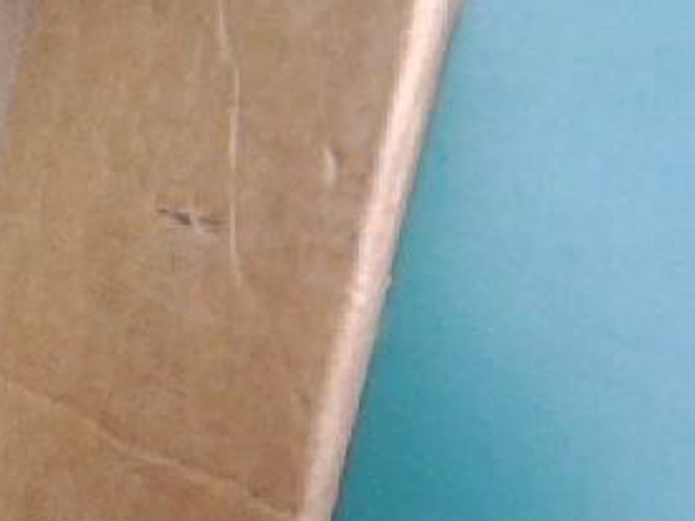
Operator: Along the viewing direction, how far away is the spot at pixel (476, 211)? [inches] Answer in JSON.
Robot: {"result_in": 9.9}
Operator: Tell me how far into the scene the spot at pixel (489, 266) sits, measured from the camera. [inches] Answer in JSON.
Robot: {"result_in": 9.8}
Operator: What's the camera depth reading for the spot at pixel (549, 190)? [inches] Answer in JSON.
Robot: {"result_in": 9.8}
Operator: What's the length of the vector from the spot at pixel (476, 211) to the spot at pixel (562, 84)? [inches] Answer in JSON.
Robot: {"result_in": 1.2}
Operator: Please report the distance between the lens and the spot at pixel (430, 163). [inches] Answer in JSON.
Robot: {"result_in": 9.9}
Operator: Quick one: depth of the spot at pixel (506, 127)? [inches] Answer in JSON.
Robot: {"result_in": 9.9}
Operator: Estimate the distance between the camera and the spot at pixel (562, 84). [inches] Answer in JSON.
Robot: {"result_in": 9.9}
